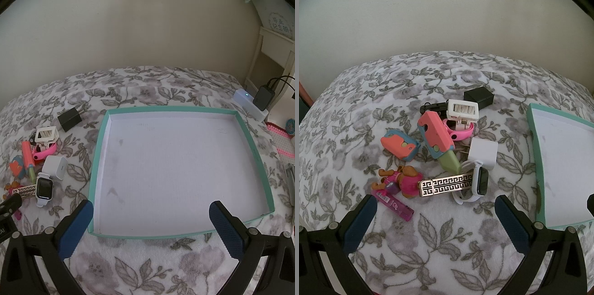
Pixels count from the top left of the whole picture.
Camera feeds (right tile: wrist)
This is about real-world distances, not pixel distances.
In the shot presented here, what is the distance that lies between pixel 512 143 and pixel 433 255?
0.22 metres

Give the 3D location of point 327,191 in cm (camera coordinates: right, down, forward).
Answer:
(-25.4, 9.2, 20.8)

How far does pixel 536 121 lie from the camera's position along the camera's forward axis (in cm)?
24.7

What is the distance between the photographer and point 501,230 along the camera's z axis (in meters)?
0.16

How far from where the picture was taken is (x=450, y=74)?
0.35 metres

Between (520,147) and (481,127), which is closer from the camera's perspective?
(520,147)

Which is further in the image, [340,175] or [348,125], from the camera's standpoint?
[348,125]

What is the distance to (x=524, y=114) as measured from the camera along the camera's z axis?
26.3 cm

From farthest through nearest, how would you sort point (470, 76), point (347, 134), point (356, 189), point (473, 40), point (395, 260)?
1. point (473, 40)
2. point (470, 76)
3. point (347, 134)
4. point (356, 189)
5. point (395, 260)

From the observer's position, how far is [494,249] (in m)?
0.15

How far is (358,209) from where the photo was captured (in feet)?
0.24

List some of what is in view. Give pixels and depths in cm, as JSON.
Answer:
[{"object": "magenta lighter", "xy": [396, 205], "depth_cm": 18.3}, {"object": "gold patterned bar", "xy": [446, 185], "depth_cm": 17.0}, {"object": "floral bedspread", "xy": [349, 95], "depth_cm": 37.7}, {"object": "white smartwatch", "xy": [478, 185], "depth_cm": 16.5}, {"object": "white charger plug", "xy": [483, 152], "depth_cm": 19.9}, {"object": "black toy car", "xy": [433, 107], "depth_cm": 25.1}]

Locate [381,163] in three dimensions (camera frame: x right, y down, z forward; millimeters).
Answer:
(-117, 29, 231)

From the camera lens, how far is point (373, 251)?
0.15 metres

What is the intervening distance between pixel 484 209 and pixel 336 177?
0.969ft

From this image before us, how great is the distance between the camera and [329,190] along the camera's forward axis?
0.21 meters

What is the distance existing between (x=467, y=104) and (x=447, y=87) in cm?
12.2

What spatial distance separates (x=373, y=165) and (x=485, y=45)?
548 mm
